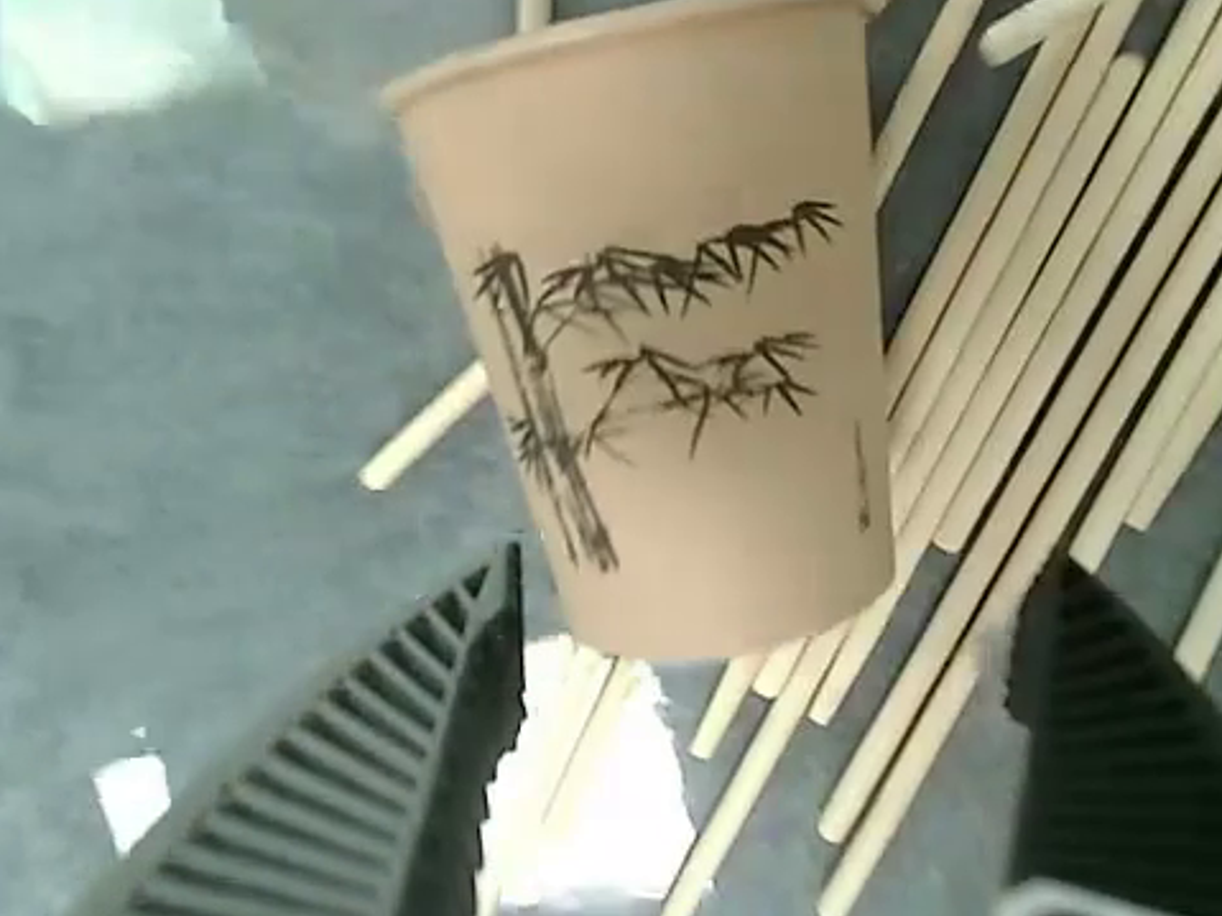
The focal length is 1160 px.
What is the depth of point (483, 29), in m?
0.18
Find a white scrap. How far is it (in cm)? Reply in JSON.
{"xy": [98, 19], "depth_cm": 18.3}
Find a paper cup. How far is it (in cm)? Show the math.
Position in the image: (659, 363)
Edge pixels: (616, 10), (749, 654)
Span in pixels = √((749 - 616)² + (654 - 10)²) = 658 px
True span ≈ 8.0 cm
Distance = focal length · true span / span in pixels = 1160 · 8.0 / 658 = 14.1 cm
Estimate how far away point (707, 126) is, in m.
0.12
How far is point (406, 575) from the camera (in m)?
0.21
